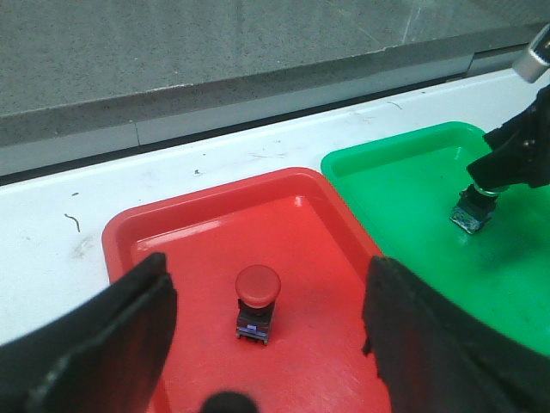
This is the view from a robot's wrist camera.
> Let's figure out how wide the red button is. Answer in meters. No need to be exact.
Close to 0.04 m.
